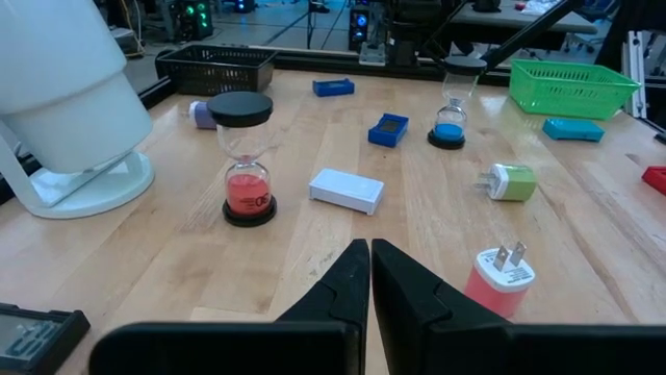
distance the pink plug adapter at (501, 281) and the red-sand hourglass at (239, 108)
I need it in cm. Tell me briefly. -> Estimated: 19.7 centimeters.
Quick question, how long is the white block at (350, 191), in cm? Tell me briefly. -> Roughly 6.4 centimeters at its longest.
the depth at the pink plug adapter at (501, 281), in cm? Answer in a sentence. -> I'd say 19.4 centimeters.
What's the range from the camera to the white block at (350, 191), in cm? Answer in a sentence. -> It's roughly 29.5 centimeters from the lens.
